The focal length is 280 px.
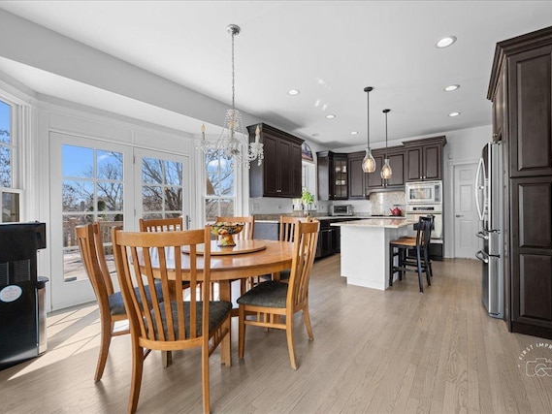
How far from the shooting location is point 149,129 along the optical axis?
395 centimetres

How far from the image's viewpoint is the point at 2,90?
256 cm

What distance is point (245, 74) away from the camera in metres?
3.29

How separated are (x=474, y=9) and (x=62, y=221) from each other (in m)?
4.39

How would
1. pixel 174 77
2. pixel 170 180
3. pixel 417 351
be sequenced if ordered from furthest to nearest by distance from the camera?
pixel 170 180, pixel 174 77, pixel 417 351

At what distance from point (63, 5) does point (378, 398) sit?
3.47 m

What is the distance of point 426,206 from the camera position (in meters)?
5.55

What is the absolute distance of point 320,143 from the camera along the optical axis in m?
6.87

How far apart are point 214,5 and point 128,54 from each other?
122cm

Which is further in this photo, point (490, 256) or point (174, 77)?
point (174, 77)

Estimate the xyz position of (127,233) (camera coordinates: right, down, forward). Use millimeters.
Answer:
(-730, 129, 1426)

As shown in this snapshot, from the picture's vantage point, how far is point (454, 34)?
249 centimetres

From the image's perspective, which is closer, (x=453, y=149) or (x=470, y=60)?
(x=470, y=60)

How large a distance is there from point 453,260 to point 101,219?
5974 mm

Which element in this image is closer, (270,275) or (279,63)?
(279,63)

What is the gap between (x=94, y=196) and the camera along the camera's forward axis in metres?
3.49

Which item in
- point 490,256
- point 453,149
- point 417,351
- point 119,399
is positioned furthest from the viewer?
point 453,149

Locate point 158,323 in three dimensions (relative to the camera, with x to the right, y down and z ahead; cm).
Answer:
(-61, 61, 150)

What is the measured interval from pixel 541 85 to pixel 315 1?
195 centimetres

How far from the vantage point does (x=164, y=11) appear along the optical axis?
2.24m

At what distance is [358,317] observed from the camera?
2.79 meters

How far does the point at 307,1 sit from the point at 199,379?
278 centimetres

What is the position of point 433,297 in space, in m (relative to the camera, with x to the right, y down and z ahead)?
(1.88, 1.08, 3.31)
